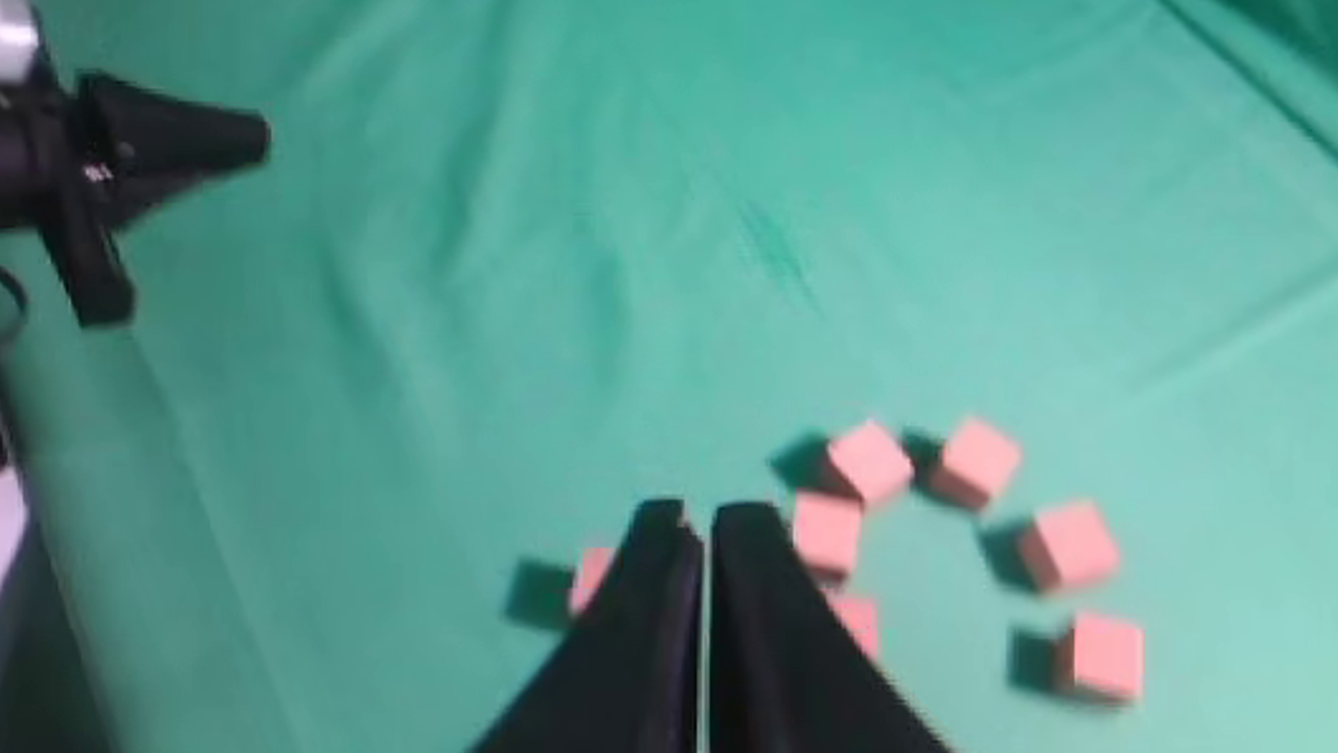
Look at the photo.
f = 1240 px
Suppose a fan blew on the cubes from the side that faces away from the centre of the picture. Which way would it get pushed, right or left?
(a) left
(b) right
(a)
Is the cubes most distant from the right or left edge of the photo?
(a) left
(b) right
(a)
